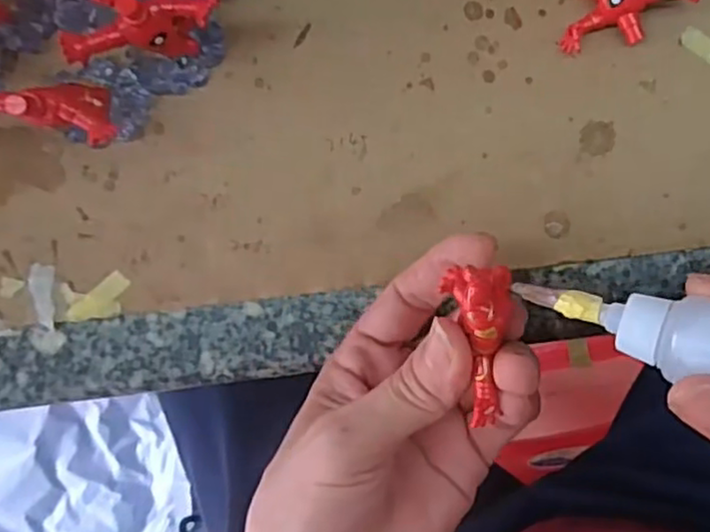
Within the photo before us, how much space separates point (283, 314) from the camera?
286mm

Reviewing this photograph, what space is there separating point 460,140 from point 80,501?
855mm

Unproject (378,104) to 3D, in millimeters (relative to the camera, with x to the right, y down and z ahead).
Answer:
(11, -63, 272)

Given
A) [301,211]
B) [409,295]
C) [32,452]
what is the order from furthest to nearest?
1. [32,452]
2. [301,211]
3. [409,295]

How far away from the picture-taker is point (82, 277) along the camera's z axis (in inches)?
11.81

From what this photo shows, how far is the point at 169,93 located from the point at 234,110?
0.99 inches

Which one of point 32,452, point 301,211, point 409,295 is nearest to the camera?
point 409,295

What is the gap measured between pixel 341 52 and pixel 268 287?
0.316 ft

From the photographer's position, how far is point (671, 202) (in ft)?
0.806

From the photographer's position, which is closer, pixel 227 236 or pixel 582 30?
pixel 582 30

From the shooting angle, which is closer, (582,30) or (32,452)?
(582,30)

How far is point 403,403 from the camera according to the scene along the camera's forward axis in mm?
210

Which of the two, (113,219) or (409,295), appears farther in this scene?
(113,219)

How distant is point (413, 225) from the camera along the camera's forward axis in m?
0.271

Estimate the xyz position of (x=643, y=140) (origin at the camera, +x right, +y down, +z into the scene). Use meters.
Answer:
(0.110, -0.048, 0.248)

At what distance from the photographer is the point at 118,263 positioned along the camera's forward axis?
0.296 metres

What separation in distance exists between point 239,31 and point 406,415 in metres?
0.166

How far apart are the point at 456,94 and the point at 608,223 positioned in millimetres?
77

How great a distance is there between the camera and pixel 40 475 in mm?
967

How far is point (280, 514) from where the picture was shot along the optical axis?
21.9cm

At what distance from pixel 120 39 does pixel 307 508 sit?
16.5 centimetres

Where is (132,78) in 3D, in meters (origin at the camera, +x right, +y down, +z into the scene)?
(-0.082, -0.072, 0.288)

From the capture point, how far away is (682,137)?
244mm
